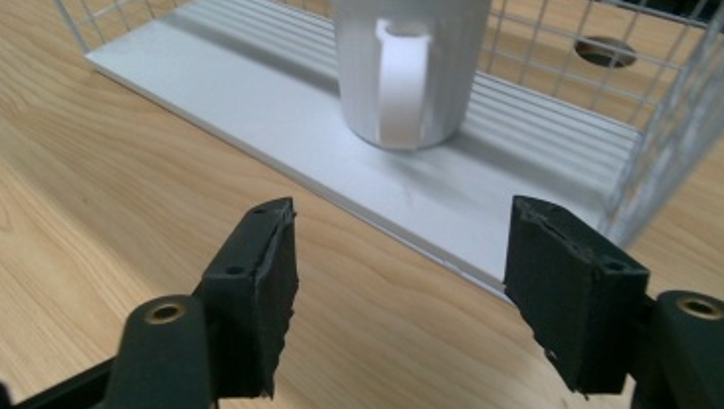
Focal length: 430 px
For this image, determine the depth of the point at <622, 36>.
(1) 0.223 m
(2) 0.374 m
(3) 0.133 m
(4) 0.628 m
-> 2
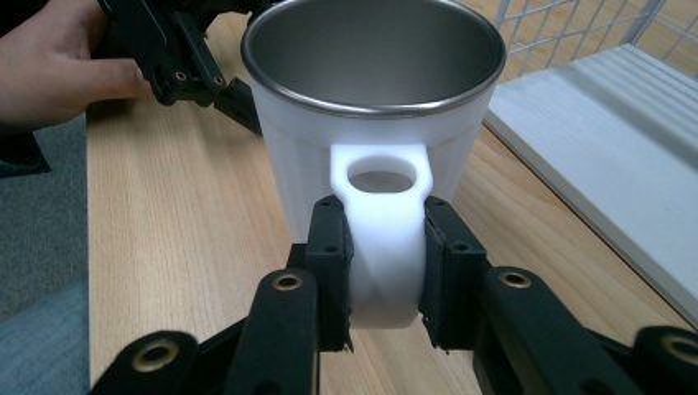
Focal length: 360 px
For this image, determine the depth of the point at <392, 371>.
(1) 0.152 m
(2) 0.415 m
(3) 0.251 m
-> 1
